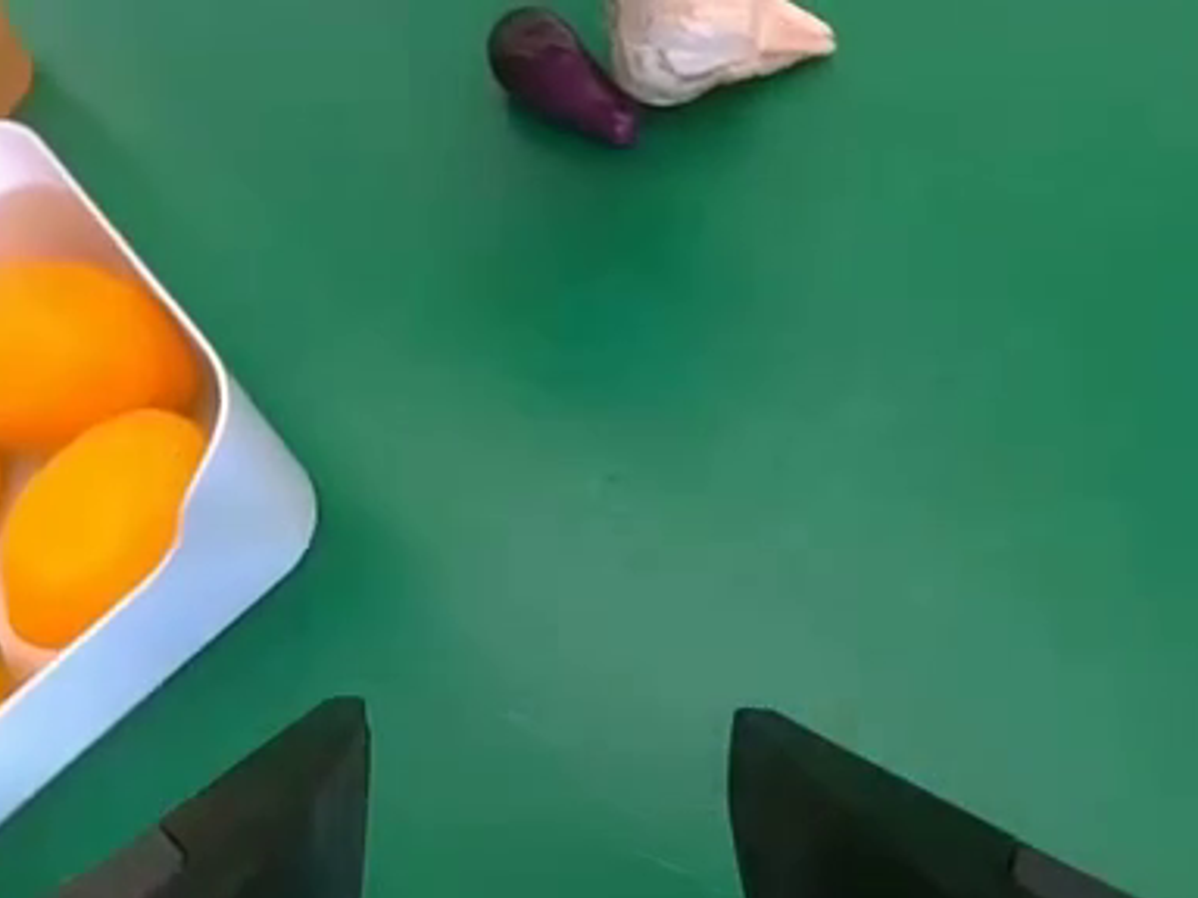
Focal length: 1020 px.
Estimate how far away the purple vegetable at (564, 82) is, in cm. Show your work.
Physical size ~ 2.4 cm
Edge pixels: (531, 110), (593, 59)
Size in pixels = sqrt((593 - 531)**2 + (110 - 59)**2) = 80 px
Distance = focal length * physical size / size in pixels = 1020 * 2.4 / 80 = 30.6 cm
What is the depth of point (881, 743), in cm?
25.5
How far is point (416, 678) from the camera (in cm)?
28.9
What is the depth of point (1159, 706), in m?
0.24
